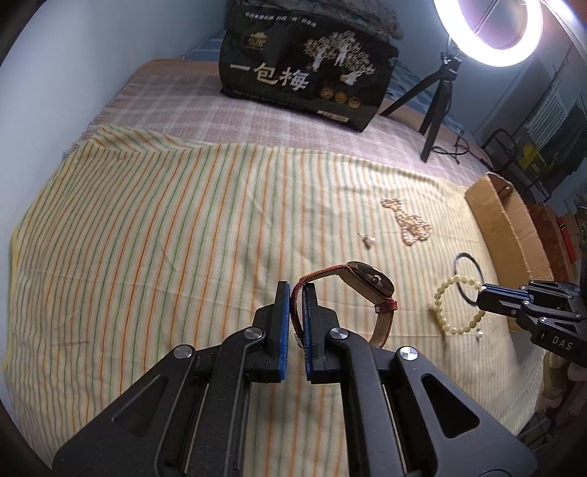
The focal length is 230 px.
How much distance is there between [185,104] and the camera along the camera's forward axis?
252 millimetres

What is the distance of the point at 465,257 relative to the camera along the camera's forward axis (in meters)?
0.235

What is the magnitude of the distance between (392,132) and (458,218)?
0.186 meters

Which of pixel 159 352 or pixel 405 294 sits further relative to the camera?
pixel 405 294

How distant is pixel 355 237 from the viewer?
0.206 m

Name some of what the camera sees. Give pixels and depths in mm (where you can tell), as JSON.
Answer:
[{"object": "wristwatch", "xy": [367, 282], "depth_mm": 112}, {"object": "ring light", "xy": [488, 33]}]

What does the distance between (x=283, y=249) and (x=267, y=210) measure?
39 millimetres

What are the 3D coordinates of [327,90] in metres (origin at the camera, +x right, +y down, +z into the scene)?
(0.045, -0.190, 0.261)

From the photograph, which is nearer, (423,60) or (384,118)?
(384,118)

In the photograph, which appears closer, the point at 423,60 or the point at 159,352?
the point at 159,352

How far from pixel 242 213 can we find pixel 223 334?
99 mm

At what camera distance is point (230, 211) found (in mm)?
186

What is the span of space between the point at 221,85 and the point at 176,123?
0.401ft

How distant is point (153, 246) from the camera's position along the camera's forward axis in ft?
0.500

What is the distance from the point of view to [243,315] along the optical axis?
0.487ft

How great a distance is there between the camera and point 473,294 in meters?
0.208

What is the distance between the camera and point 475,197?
0.282 meters

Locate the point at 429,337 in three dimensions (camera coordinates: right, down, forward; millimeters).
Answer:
(128, 100, 170)
